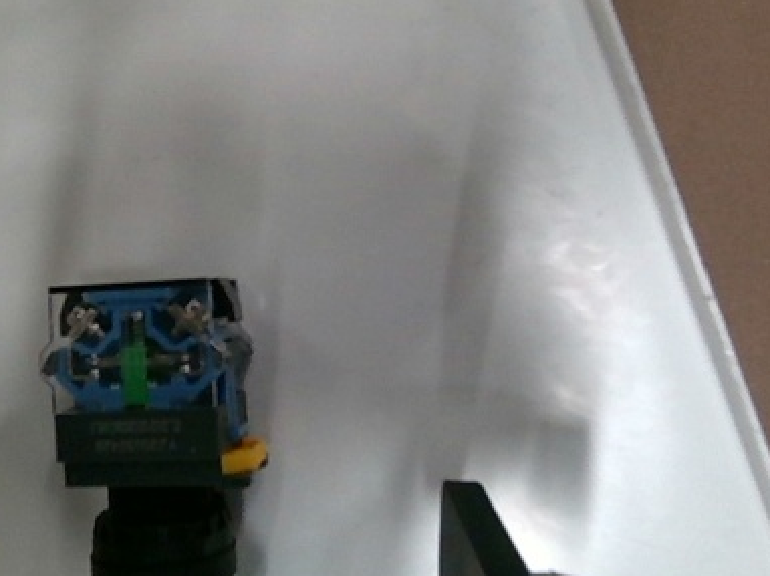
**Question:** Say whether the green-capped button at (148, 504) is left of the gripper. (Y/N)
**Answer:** Y

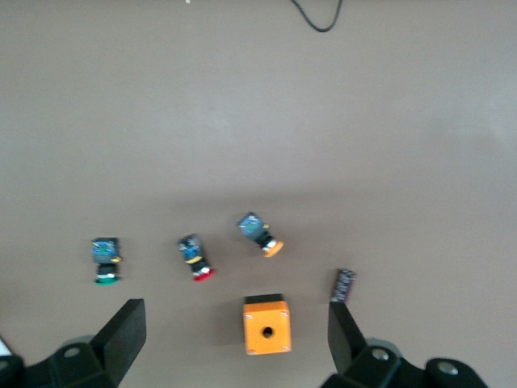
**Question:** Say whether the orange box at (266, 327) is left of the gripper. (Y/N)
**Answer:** N

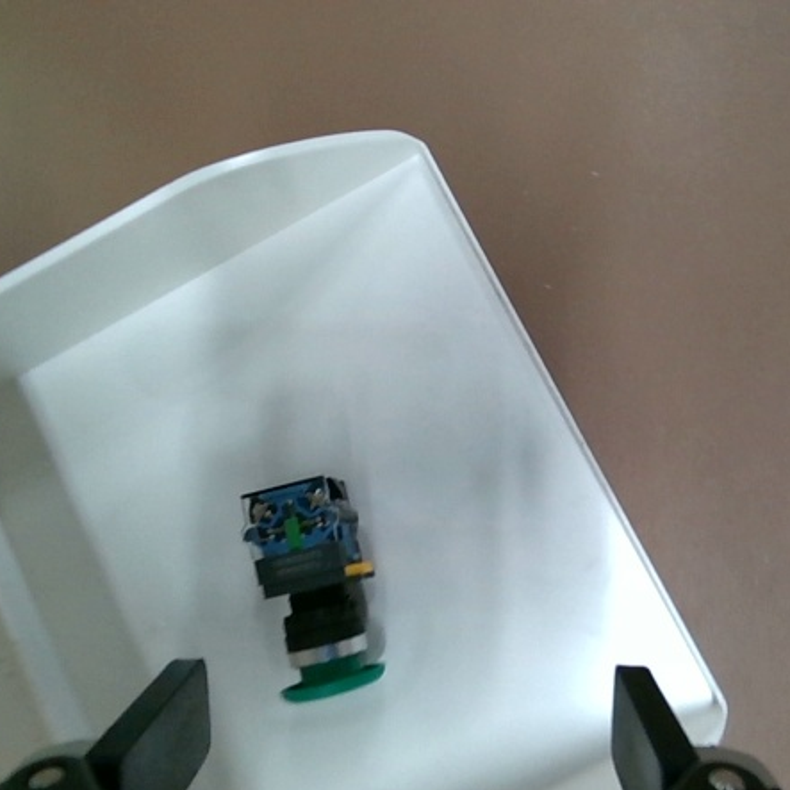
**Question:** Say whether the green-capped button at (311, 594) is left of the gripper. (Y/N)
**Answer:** Y

